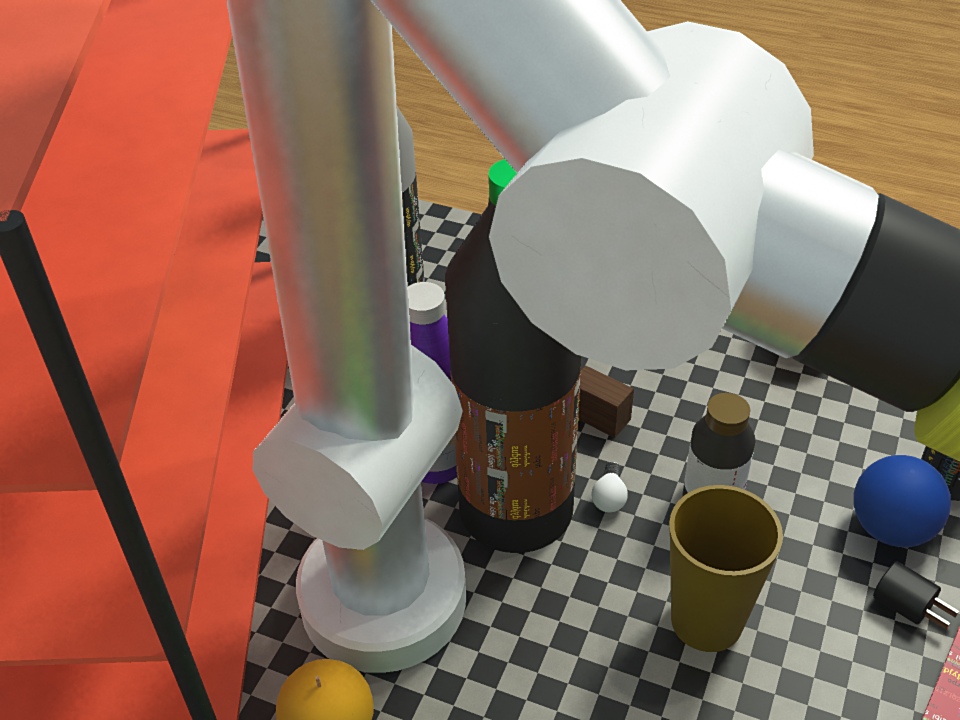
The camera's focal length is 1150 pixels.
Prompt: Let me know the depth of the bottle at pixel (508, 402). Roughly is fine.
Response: 74cm

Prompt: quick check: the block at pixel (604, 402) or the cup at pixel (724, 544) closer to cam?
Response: the cup

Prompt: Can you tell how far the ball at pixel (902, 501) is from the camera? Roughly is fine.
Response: 80cm

